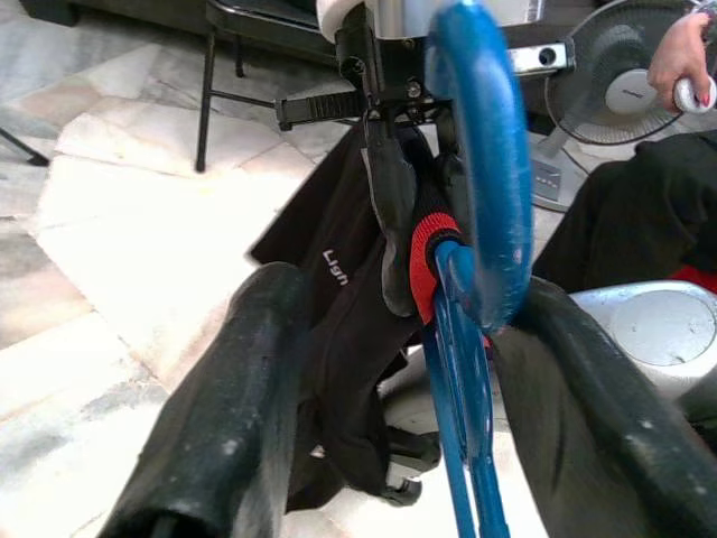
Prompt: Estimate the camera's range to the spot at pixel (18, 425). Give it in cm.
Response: 73.3 centimetres

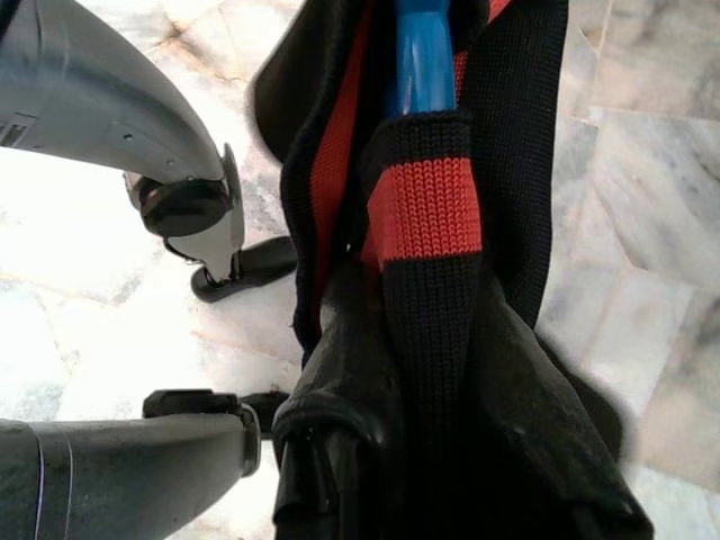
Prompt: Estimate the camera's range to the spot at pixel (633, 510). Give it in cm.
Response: 5.4 centimetres

